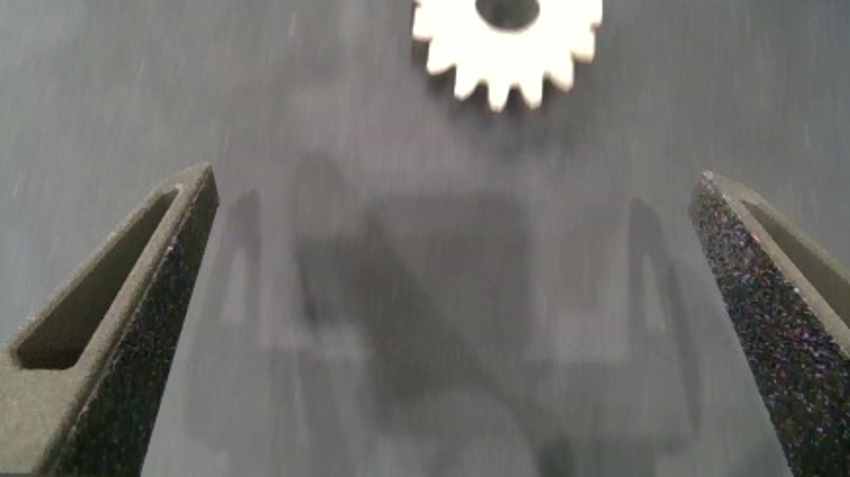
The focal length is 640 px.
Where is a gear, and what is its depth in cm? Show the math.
Location: (507, 12)
Opposite edges: (416, 7), (601, 7)
Span in the image = 601 - 416 = 185 px
Real span ~ 4.1 cm
Depth = focal length * real span / span in the image = 640 * 4.1 / 185 = 14.2 cm
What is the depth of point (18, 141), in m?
0.159
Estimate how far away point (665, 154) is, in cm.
16.6
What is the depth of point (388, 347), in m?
0.162
